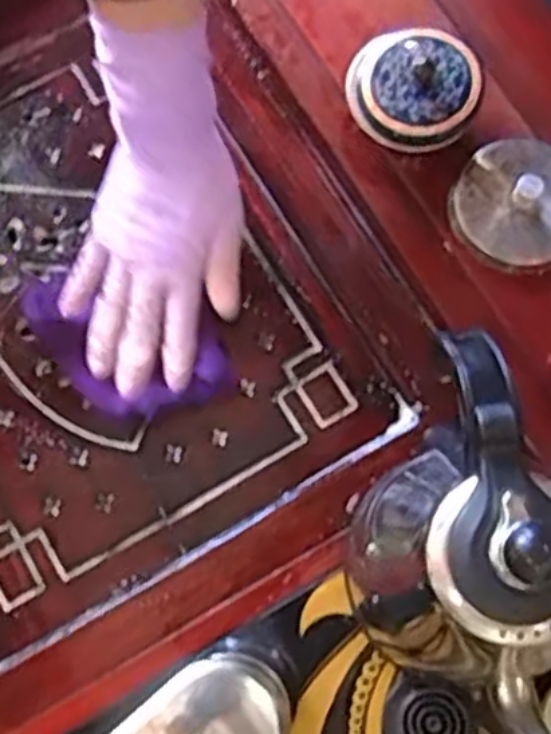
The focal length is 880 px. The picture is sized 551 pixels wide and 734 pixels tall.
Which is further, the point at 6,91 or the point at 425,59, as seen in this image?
the point at 6,91

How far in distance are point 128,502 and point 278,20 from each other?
1.082 feet

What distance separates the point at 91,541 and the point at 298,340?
0.594 feet

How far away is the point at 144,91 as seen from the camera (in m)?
0.485

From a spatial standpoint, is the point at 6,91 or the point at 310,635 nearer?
the point at 310,635

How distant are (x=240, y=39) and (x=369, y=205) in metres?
0.143

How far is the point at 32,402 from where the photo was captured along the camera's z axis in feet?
1.839

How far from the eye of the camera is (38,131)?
0.613 meters

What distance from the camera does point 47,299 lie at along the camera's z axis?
0.558 m

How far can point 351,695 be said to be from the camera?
1.652ft

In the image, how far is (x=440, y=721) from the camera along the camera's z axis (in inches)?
19.01

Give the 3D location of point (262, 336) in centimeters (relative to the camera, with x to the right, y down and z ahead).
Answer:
(-0.9, -1.9, 56.8)

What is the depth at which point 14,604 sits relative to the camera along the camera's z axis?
52.5 cm

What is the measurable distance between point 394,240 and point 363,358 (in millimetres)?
82

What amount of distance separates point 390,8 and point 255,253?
186 millimetres

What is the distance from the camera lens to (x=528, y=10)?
617mm

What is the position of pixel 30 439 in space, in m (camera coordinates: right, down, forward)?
(-0.155, 0.047, 0.554)

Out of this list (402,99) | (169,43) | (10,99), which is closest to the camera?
(169,43)

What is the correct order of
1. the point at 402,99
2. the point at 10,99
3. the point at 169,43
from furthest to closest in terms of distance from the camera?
the point at 10,99 → the point at 402,99 → the point at 169,43

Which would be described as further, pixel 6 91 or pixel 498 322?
pixel 6 91

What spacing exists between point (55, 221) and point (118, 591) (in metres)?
0.249

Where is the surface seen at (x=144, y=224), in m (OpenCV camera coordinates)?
(-0.081, -0.087, 0.547)

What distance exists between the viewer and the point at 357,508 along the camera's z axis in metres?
0.526
